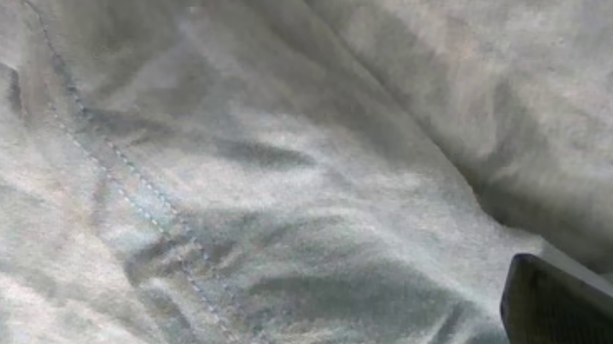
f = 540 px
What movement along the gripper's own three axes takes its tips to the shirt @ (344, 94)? Right by 2.4 cm, then up by 1.6 cm, then forward by 4.5 cm
